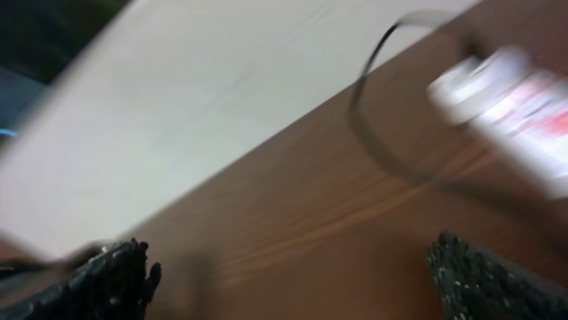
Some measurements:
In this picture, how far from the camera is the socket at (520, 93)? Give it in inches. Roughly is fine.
10in
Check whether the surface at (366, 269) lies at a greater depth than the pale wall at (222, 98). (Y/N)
N
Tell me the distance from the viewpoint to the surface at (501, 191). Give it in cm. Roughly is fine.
24cm
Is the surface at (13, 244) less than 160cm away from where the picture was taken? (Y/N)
Y
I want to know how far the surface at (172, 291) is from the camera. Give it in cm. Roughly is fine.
45cm
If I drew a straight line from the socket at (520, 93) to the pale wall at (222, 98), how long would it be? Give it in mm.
490mm
